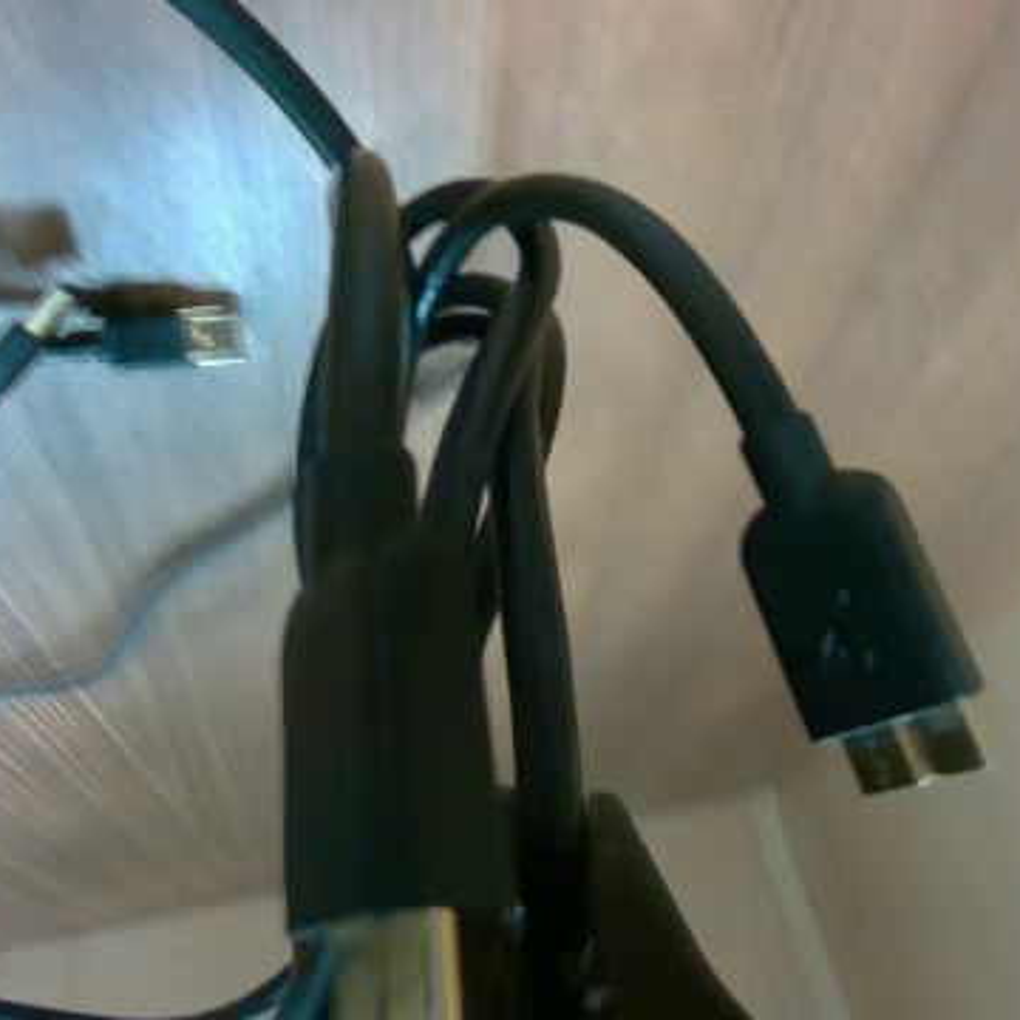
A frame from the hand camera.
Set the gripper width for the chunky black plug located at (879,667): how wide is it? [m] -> ~0.015 meters
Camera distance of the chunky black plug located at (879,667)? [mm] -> ~81 millimeters
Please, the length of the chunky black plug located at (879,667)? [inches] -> ~1.1 inches
